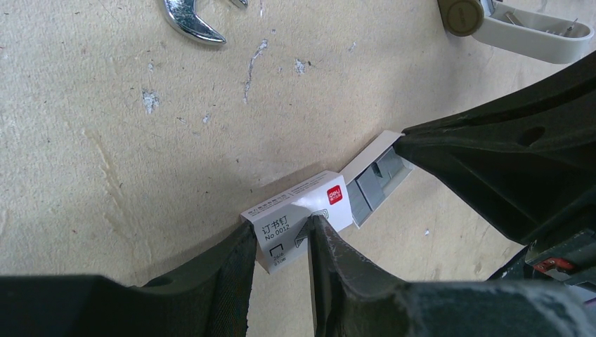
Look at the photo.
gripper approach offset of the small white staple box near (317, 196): 1 centimetre.
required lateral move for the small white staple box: Right.
